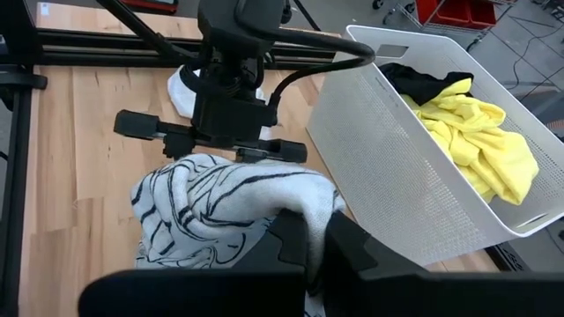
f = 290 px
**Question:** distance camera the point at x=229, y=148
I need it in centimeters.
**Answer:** 28.2

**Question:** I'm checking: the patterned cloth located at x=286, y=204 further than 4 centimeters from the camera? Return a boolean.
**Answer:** True

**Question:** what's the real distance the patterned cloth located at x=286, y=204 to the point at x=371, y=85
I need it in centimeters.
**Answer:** 36.2

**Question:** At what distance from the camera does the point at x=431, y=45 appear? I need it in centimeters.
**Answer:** 57.2

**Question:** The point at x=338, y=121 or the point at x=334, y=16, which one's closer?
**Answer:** point at x=338, y=121

